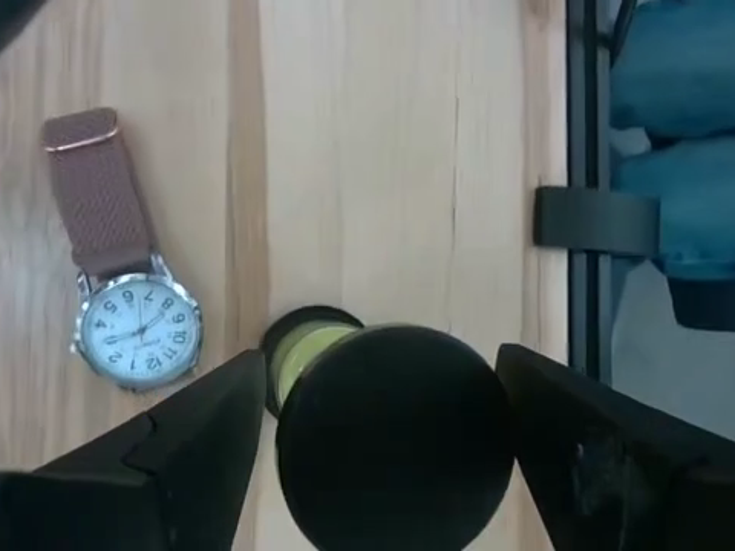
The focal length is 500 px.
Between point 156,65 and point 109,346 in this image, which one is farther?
point 156,65

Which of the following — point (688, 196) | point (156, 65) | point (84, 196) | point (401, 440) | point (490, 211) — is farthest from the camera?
point (688, 196)

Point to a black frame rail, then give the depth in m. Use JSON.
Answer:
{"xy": [584, 182], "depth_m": 0.220}

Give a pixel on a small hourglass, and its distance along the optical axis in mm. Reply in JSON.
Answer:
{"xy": [394, 436], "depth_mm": 86}

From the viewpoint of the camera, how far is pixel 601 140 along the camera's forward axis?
22.2cm

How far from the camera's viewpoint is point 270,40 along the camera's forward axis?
7.26 inches

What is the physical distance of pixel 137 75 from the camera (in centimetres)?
17.1

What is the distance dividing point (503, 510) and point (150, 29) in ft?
0.758

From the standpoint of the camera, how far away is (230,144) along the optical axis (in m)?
0.180

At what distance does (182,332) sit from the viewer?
16.0 cm

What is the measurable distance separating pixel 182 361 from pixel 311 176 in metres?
0.082

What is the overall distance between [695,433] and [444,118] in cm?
15.9

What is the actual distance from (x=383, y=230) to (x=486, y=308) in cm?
5.4

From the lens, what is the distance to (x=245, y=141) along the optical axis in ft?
0.595

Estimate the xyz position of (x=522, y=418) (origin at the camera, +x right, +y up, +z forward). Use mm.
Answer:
(29, -27, 94)

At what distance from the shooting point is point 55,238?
0.163m

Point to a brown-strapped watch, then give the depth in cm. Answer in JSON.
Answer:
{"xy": [124, 291], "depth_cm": 15.2}

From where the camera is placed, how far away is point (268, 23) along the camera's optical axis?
0.604ft

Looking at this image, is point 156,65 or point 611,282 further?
point 611,282

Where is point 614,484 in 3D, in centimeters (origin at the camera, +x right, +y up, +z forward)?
(3.4, -2.9, 7.0)
